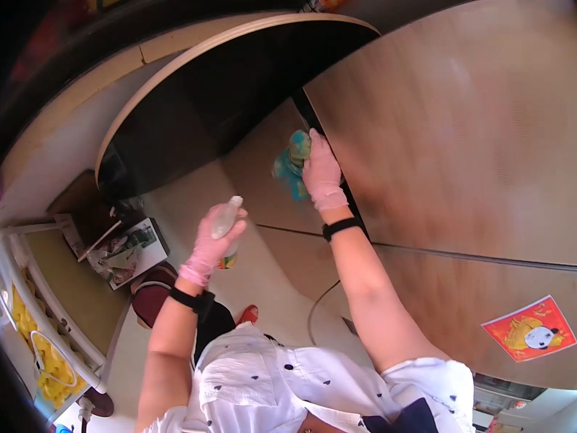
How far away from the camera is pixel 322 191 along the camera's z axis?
1.414ft

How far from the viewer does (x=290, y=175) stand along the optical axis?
52.5 cm

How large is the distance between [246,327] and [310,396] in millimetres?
340

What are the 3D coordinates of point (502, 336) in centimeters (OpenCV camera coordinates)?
(47.0, 27.6, 26.5)

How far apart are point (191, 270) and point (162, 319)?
10.8 centimetres

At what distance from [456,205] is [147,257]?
0.913 meters

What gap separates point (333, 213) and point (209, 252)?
0.801ft

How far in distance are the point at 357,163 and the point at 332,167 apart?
0.053 meters

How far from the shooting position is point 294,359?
271 millimetres

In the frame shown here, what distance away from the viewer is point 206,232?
1.251ft

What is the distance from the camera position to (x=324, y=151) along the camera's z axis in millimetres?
436

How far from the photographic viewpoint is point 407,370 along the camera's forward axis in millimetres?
189

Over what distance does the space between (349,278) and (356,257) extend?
0.041m

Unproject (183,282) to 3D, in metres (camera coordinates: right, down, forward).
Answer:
(-0.185, 0.112, 0.345)

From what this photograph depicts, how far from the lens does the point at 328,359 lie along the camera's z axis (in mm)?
252

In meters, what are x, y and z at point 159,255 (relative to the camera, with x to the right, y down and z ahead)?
(-0.480, 0.138, 0.713)

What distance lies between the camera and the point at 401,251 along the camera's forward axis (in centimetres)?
43.6

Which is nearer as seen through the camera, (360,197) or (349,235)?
(349,235)

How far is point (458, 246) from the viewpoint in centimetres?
30.2
